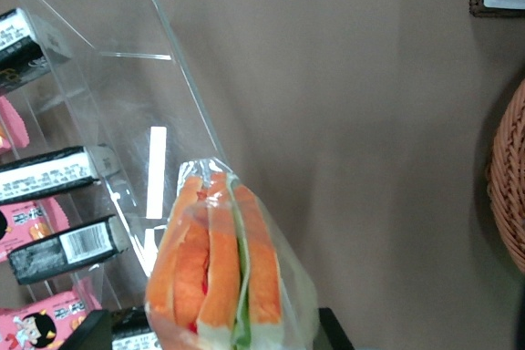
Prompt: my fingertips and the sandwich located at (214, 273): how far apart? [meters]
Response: 0.034 meters

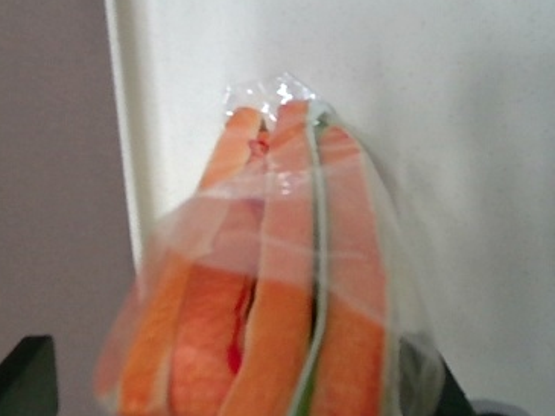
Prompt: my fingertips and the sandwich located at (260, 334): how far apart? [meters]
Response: 0.041 meters

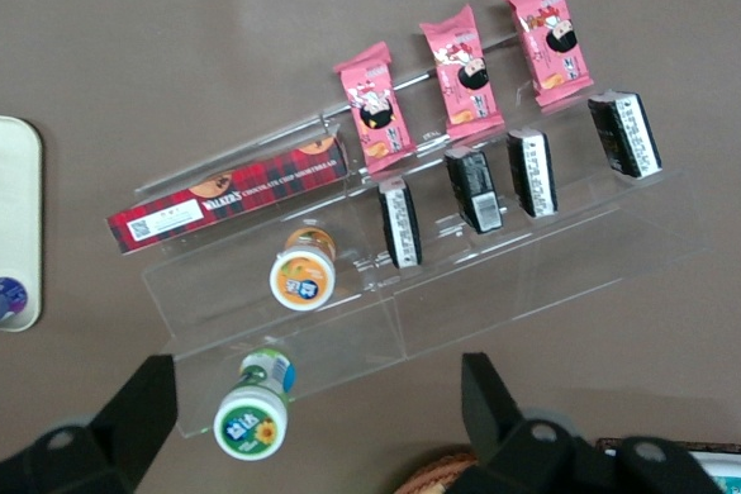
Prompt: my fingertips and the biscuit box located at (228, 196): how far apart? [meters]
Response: 0.333 meters

